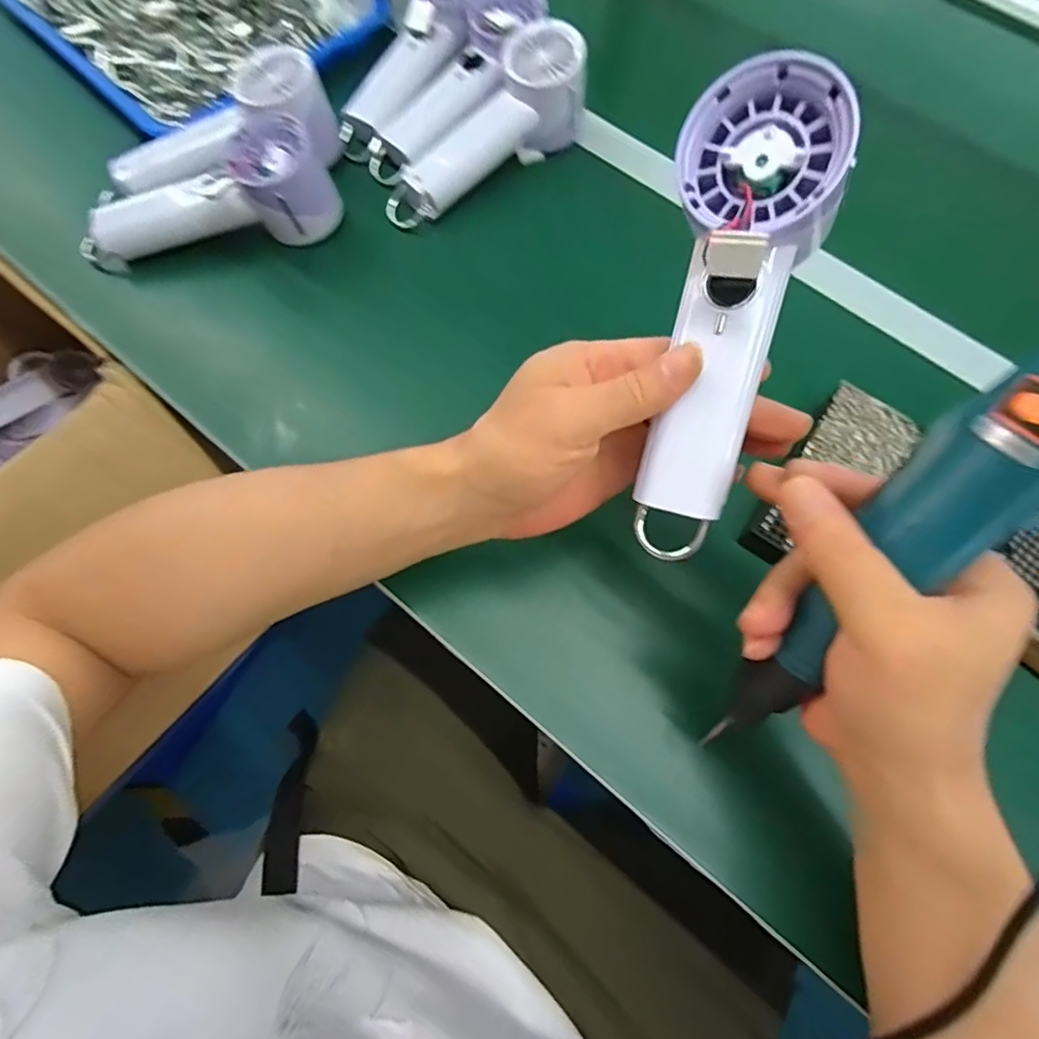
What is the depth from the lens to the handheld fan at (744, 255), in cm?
22.9
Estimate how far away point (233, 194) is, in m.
0.38
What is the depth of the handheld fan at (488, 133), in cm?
45.6
